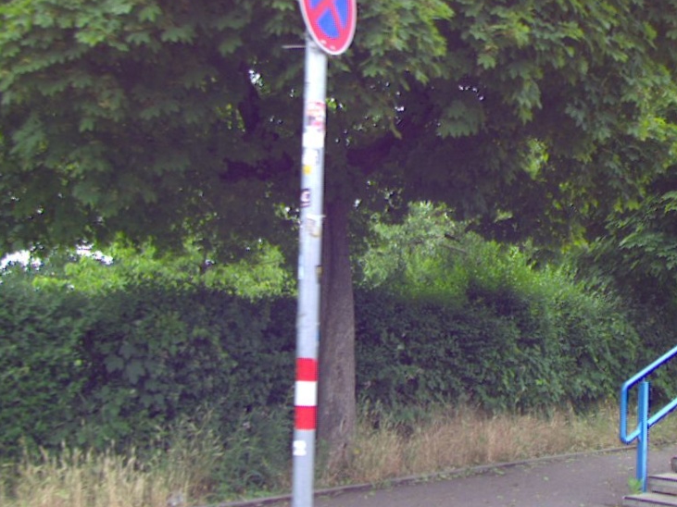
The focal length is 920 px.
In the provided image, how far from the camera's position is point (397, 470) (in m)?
8.77

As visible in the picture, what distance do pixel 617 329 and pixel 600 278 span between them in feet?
5.94

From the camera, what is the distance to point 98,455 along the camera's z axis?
7.46m

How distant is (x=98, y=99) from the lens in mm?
5802

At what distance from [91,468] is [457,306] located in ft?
17.3

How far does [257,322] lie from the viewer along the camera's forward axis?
867cm

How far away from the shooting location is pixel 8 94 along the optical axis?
5893 mm

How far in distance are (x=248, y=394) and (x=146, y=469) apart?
1389 mm

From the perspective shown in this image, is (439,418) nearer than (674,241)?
Yes

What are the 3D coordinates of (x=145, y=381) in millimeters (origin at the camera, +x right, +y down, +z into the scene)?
(-1686, 1077, 7920)

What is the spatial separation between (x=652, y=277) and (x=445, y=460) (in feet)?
23.0

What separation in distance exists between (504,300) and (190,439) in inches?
200

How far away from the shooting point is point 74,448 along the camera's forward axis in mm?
6901

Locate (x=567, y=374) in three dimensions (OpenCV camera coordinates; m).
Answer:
(3.01, 1.54, 12.19)

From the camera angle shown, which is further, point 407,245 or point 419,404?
point 407,245

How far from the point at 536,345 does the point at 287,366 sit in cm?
407

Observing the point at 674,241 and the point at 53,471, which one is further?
the point at 674,241

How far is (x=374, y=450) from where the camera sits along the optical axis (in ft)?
27.9

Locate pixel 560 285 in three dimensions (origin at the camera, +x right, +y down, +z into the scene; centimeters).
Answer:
(303, 43, 1269)

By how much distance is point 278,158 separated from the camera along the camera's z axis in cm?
865

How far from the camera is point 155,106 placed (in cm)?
585

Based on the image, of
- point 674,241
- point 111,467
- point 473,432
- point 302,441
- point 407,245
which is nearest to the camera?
point 111,467

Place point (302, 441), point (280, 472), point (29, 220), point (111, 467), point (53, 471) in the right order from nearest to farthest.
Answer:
point (111, 467)
point (53, 471)
point (280, 472)
point (29, 220)
point (302, 441)
